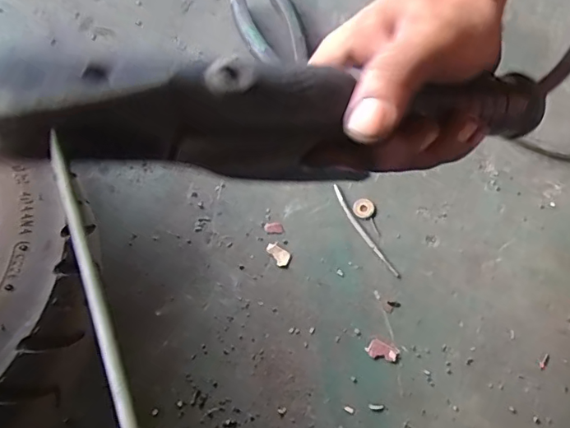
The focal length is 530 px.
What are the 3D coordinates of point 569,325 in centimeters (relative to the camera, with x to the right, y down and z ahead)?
(22.4, 8.8, 41.3)

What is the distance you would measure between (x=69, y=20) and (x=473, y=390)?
1.596 feet

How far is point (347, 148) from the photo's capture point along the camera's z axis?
0.789 ft

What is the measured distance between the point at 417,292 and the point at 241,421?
0.169 meters

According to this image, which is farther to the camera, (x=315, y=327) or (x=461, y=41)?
(x=315, y=327)

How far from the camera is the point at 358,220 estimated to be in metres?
0.445

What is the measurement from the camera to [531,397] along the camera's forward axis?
0.396 metres

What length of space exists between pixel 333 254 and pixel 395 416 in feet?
0.433

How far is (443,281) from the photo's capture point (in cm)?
42.7

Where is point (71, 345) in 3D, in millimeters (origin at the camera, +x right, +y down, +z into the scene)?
(-119, 73, 298)

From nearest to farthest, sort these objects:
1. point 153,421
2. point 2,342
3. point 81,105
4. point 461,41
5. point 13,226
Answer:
point 81,105 → point 461,41 → point 2,342 → point 13,226 → point 153,421

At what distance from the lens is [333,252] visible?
17.18 inches

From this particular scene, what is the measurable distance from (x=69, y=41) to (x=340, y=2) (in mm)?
262

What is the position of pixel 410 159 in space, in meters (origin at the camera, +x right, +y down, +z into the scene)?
(0.060, -0.026, 0.252)

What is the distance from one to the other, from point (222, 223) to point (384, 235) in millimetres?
136

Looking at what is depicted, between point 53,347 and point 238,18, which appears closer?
point 53,347

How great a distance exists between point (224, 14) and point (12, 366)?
0.376 metres

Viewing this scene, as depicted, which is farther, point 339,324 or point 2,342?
point 339,324

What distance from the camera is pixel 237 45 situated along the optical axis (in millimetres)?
507

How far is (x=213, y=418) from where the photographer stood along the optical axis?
39.6 centimetres

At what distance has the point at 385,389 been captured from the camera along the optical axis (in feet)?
1.313

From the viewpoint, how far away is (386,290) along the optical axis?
1.395 ft

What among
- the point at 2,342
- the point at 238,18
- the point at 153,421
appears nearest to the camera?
the point at 2,342
